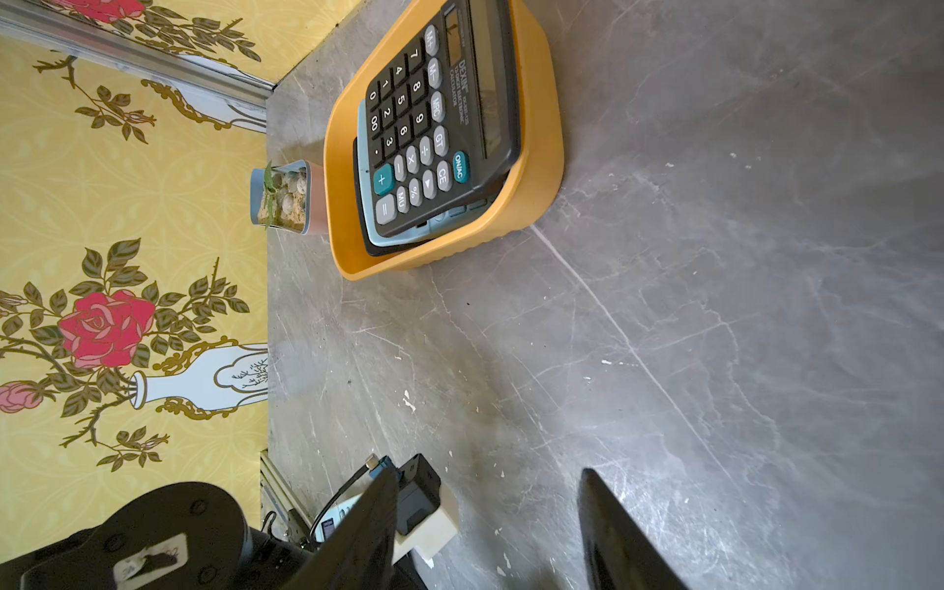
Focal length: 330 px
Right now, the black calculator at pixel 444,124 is 20cm from the gripper tips.
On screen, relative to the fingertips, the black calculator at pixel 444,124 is higher.
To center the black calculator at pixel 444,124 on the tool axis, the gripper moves 3cm left and 9cm up.
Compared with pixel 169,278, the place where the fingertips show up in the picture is lower.
